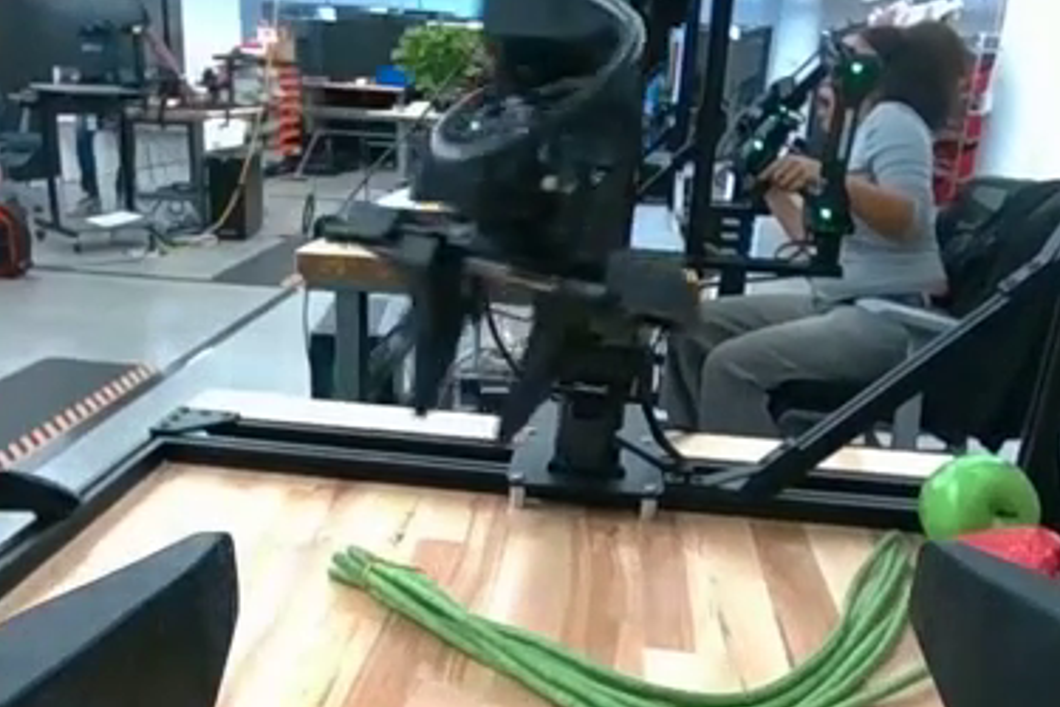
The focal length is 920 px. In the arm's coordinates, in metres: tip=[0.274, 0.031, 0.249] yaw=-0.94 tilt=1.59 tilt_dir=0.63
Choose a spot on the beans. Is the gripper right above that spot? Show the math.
Beans: at (648, 697)
Spot straight below the gripper: below the picture
Gap right in the picture ≈ 0.075 m
Gap up in the picture ≈ 0.332 m
Picture right, in the arm's axes = (cos(yaw), sin(yaw)) = (cos(-0.94), sin(-0.94)) = (0.590, -0.808)
Picture up, in the arm's axes = (-sin(yaw), cos(yaw)) = (0.808, 0.590)
Move = gap right * picture right + gap up * picture up = 0.075 * (0.590, -0.808) + 0.332 * (0.808, 0.590) = (0.313, 0.135) m
Target = tip + move = (0.274, 0.031) + (0.313, 0.135) = (0.587, 0.166) m
Distance to move = sqrt(0.313^2 + 0.135^2) = 0.341 m
Lined up (within 0.02 m)? 0.341 >= 0.02, so no
